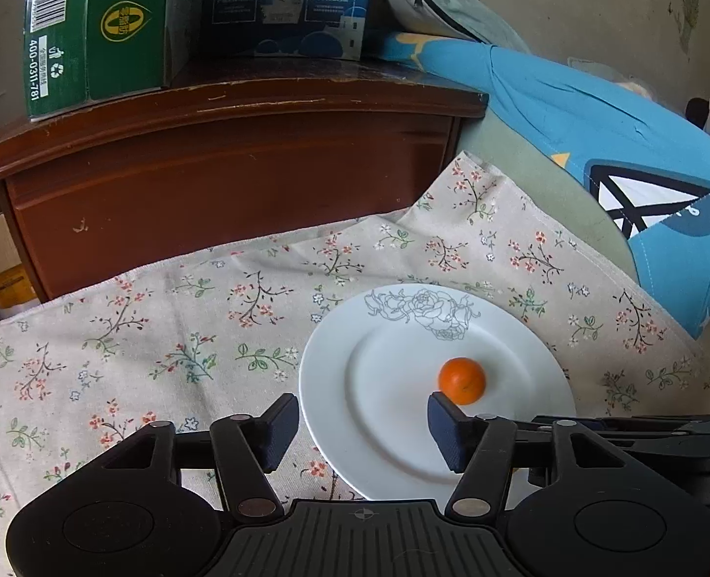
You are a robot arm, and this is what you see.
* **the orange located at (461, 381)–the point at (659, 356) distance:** 18 centimetres
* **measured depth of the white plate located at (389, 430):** 22 centimetres
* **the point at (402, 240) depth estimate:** 37 centimetres
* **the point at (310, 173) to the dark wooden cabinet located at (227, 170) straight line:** 8 centimetres
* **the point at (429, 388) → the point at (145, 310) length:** 23 centimetres
